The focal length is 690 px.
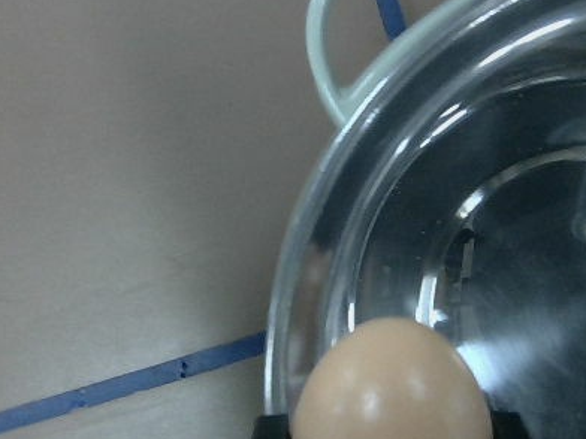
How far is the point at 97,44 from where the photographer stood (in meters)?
0.318

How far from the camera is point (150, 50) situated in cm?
31.7

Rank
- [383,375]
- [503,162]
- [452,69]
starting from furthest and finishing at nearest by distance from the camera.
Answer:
[503,162] > [452,69] > [383,375]

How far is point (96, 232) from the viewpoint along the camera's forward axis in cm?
32.2

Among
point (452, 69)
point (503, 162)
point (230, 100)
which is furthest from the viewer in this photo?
point (230, 100)

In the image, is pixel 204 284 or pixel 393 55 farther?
pixel 204 284

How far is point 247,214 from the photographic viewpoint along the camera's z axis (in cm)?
31.8

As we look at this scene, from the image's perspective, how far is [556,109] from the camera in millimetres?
250

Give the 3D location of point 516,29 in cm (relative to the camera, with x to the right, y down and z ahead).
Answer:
(6.2, -5.3, 18.9)

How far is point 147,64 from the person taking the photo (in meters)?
0.317

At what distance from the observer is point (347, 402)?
0.465 ft

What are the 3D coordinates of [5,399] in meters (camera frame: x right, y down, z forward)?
(-0.132, 0.083, 0.327)

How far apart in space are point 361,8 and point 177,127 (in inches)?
3.91

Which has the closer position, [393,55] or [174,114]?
[393,55]

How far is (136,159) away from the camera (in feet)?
1.048

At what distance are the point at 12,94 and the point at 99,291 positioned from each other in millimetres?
98

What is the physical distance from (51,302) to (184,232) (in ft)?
0.226

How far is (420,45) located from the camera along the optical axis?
0.617 feet

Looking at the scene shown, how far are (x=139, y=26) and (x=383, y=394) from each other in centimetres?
23.2

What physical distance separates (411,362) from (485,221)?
14.1 cm

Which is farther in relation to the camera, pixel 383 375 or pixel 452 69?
pixel 452 69

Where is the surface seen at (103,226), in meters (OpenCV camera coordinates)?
(-0.086, 0.003, 0.321)
